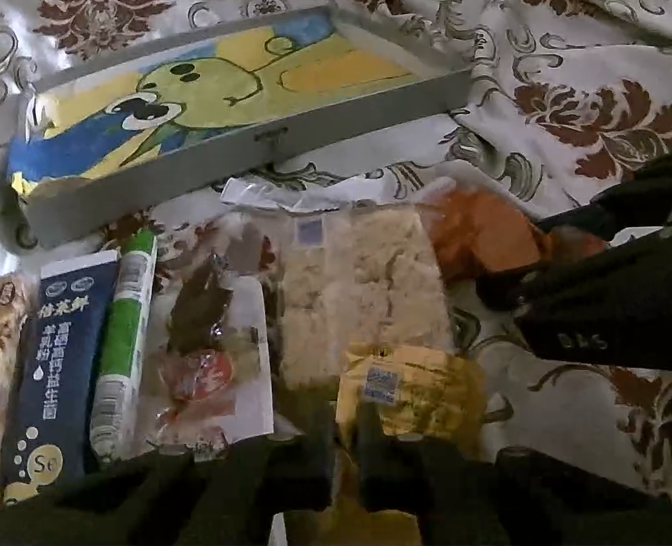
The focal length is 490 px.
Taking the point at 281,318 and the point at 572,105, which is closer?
the point at 281,318

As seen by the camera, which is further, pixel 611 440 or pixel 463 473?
pixel 611 440

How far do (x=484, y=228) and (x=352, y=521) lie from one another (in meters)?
0.163

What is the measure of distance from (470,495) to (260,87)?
42.0 centimetres

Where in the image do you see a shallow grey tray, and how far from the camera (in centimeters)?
(267, 139), 31.9 centimeters

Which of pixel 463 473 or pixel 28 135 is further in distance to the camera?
pixel 28 135

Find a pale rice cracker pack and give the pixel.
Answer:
(366,291)

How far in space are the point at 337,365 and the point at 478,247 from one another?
3.68 inches

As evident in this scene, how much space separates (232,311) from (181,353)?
0.032 metres

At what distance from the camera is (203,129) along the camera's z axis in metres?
0.375

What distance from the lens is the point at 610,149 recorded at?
0.316m

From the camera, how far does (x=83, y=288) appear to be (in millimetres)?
215

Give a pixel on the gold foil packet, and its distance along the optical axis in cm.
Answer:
(406, 391), 15.5 cm

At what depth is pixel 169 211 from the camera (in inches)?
12.03

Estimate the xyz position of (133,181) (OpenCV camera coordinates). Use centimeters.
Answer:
(-12.6, -5.7, 28.7)

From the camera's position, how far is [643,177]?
18.8cm

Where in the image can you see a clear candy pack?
(207, 365)

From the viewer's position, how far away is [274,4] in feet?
1.764

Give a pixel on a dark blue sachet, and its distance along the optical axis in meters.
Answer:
(55,365), 0.179 meters

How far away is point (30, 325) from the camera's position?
7.71 inches

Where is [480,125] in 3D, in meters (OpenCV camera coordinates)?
(0.108, -0.113, 0.354)

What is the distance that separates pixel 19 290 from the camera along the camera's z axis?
0.670 feet

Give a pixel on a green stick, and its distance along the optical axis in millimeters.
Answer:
(128,332), 196 millimeters
